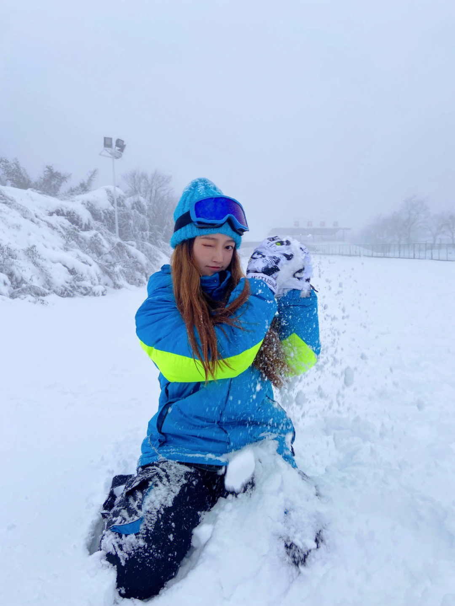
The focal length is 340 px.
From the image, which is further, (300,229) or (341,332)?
(341,332)

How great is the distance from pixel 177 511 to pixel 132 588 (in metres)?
0.30

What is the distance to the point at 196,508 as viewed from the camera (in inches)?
61.7

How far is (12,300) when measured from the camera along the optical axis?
299 inches

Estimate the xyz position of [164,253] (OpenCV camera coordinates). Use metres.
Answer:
(-2.97, -2.36, 16.33)

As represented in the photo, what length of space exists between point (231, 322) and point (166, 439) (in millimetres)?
709

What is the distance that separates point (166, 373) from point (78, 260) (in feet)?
31.5

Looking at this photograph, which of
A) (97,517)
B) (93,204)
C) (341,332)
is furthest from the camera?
(93,204)

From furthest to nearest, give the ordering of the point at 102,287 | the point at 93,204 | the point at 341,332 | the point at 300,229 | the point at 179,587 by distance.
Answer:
1. the point at 93,204
2. the point at 102,287
3. the point at 341,332
4. the point at 300,229
5. the point at 179,587

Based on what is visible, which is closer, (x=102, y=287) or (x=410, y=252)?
(x=102, y=287)

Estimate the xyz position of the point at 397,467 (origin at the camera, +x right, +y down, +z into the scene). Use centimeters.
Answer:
(99, 96, 201)

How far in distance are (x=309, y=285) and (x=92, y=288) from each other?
9.13 metres

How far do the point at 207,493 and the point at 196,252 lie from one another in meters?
1.15

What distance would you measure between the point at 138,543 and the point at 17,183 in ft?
69.8

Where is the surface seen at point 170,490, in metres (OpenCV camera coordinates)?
(-0.25, 0.82, 1.51)

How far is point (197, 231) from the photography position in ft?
5.27

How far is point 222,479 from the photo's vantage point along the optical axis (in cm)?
168

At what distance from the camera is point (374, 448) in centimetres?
223

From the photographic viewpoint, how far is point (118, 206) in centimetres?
1477

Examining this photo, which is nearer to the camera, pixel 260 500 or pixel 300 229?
pixel 260 500

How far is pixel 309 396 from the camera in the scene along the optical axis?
2.96 metres

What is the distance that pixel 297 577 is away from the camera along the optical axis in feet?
4.40

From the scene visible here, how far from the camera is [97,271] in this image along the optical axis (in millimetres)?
11086
